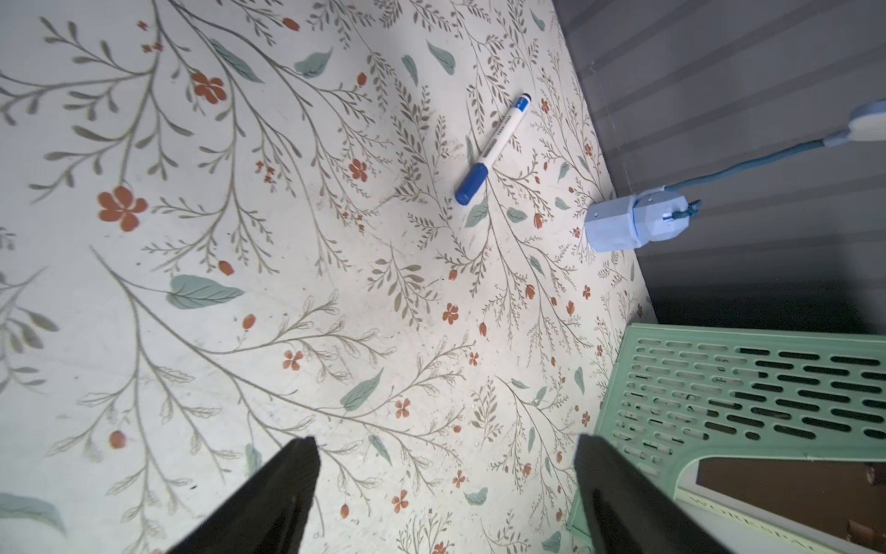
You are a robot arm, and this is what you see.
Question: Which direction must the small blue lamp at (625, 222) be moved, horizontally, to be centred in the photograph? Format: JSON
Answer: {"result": "left"}

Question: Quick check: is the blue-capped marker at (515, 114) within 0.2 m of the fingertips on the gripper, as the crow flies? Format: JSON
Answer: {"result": false}

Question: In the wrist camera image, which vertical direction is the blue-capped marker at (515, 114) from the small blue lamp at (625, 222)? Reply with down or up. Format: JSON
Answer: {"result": "up"}

